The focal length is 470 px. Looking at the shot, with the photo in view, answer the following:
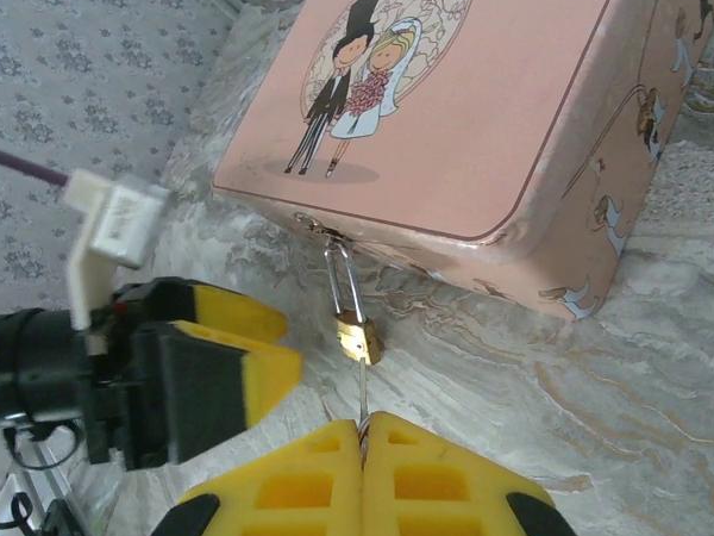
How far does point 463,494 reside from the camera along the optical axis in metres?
0.067

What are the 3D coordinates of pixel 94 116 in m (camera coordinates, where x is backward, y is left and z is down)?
(-0.661, 0.376, -0.218)

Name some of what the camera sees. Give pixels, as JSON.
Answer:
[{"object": "key", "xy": [364, 397]}]

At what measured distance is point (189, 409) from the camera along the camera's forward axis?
0.647 feet

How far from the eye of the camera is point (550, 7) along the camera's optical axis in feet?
0.519

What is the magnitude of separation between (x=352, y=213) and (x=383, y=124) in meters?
0.043

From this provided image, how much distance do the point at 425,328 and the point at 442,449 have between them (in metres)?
0.186

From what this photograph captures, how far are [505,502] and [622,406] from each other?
14.9cm

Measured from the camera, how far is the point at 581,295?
187mm

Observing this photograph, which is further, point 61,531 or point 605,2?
point 61,531

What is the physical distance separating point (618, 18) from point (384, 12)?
0.126m

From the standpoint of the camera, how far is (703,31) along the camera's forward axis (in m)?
0.205

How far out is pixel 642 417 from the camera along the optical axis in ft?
0.576

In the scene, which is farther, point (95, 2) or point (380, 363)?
point (95, 2)

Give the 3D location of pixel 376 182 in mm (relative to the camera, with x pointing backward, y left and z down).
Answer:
(-189, -8, -35)

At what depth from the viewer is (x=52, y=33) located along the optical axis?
620 millimetres

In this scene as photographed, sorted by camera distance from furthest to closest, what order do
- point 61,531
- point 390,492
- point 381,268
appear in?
point 61,531 → point 381,268 → point 390,492

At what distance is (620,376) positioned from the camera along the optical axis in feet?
0.610
